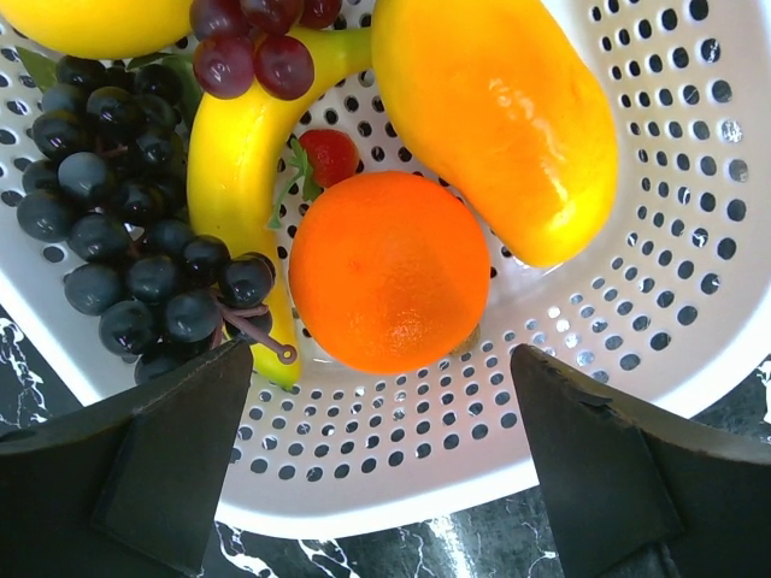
### Viewing this photo upside down, on which side of the banana at (239, 135) does the orange-yellow fruit at (389, 261) appear: right or left?
A: left
B: right
A

### To crop the orange-yellow fruit at (389, 261) out of the photo while keeping the red strawberry at (333, 155), which edge should you trim from: bottom or top?
A: bottom
B: top
A

### If this photo were rotated a full 360 degrees, would the orange-yellow fruit at (389, 261) end up to the left or right of the banana at (239, 135)?
A: left
B: right
B

